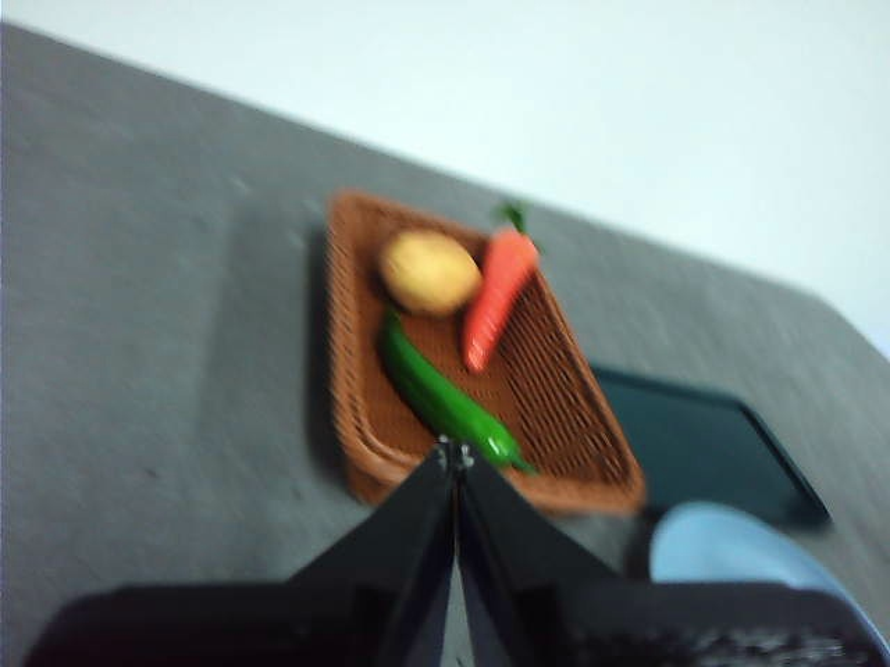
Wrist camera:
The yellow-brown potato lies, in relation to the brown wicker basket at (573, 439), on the left side of it in the image.
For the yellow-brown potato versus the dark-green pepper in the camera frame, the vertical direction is up.
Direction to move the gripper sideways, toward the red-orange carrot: right.
